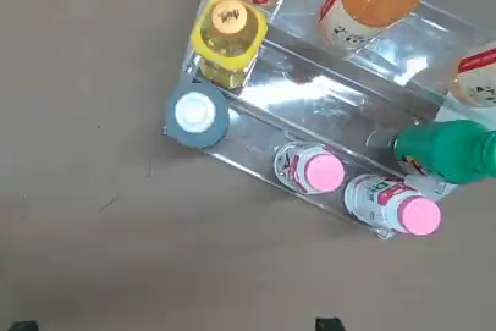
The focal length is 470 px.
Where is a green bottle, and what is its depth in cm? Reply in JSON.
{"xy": [463, 152], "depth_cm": 43.7}
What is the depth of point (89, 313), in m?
0.694
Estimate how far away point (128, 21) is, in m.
0.681
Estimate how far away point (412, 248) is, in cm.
67.5
